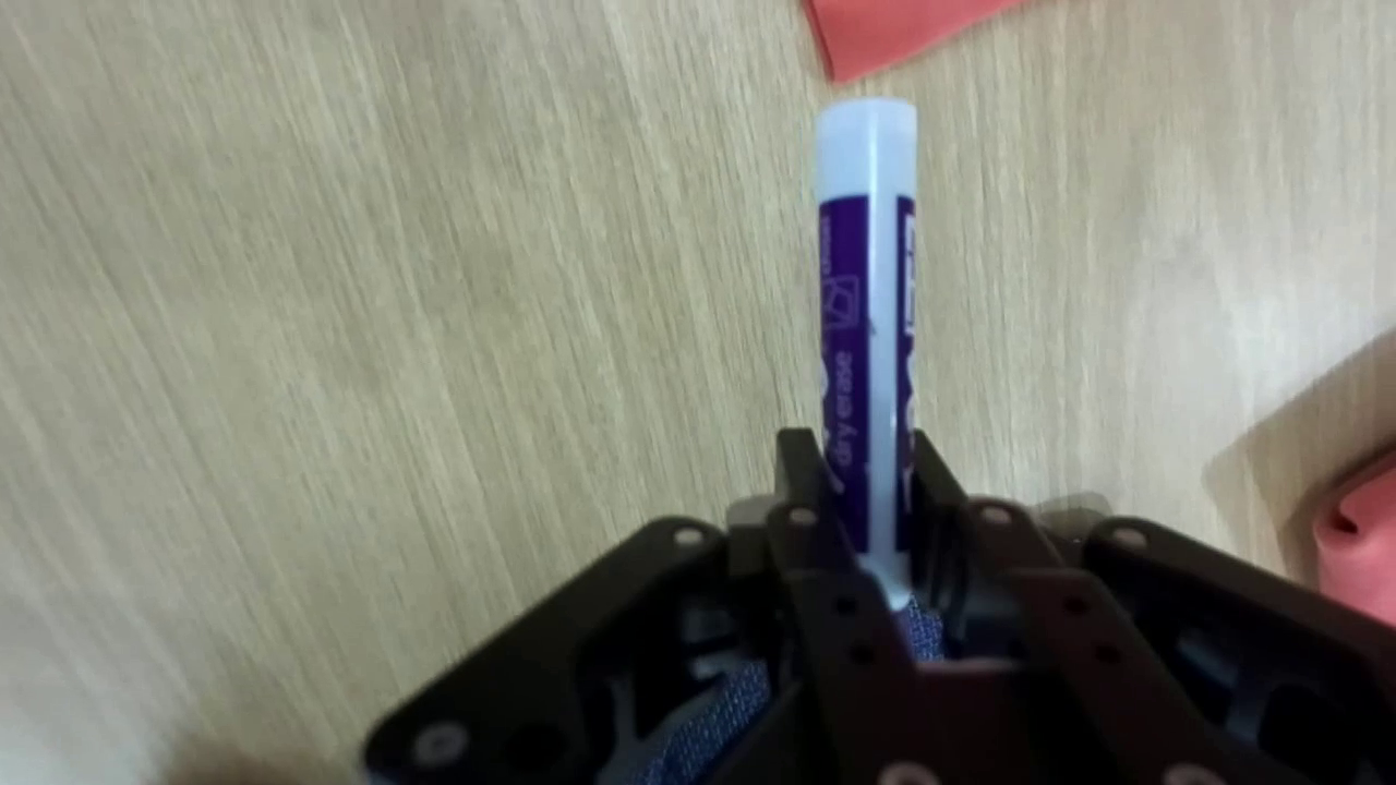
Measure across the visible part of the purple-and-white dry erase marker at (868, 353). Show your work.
Actual size ≈ 1.5 cm
Endpoints: (822, 353), (911, 353)
Size in pixels = 911 - 822 = 89 px
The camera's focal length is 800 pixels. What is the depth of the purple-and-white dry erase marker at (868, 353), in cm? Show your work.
Distance from the camera = focal length * actual size / size in pixels = 800 * 1.5 / 89 = 13.5 cm
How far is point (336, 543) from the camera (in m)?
0.262
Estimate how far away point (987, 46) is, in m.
0.228
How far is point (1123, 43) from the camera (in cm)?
23.2
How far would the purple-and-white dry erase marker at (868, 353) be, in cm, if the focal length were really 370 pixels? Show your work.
Distance from the camera = focal length * actual size / size in pixels = 370 * 1.5 / 89 = 6.2 cm
